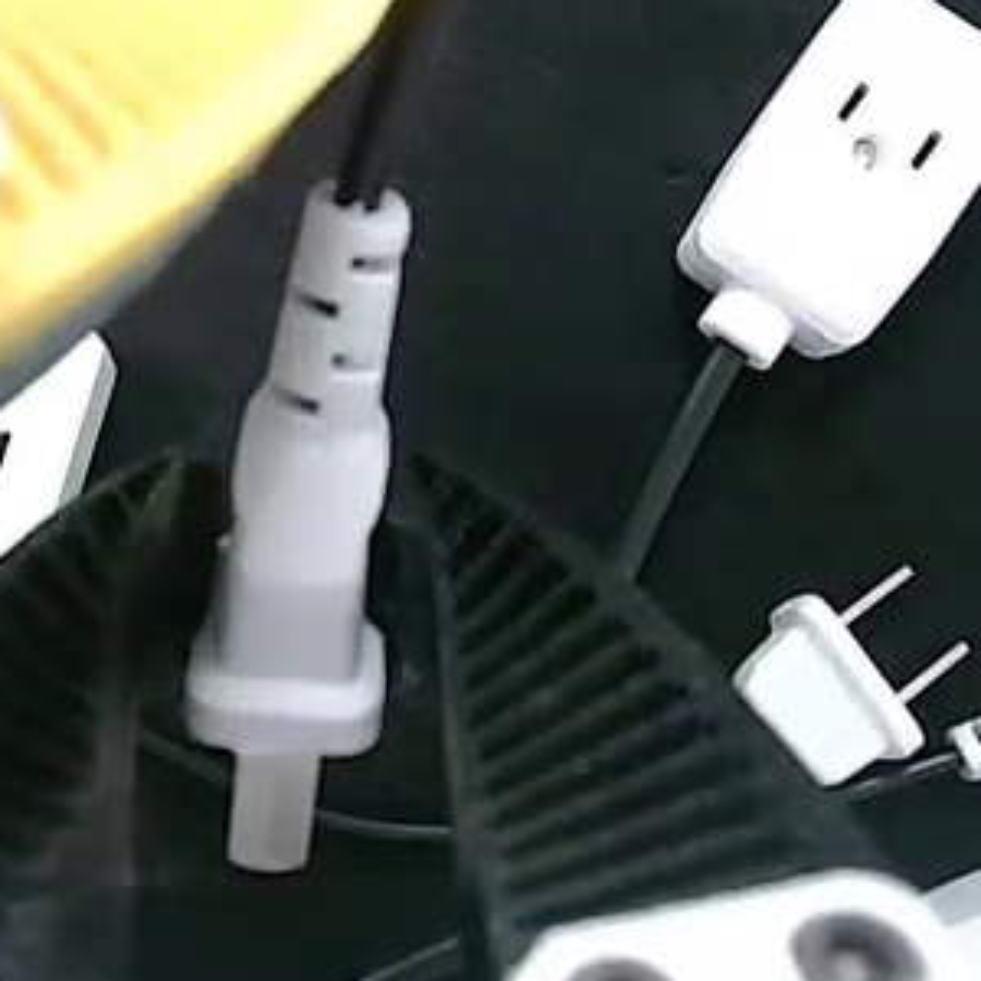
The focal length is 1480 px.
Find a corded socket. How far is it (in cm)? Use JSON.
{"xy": [858, 168], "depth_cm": 20.4}
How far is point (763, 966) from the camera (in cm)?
7.6
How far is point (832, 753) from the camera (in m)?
0.193
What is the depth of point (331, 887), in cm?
19.6
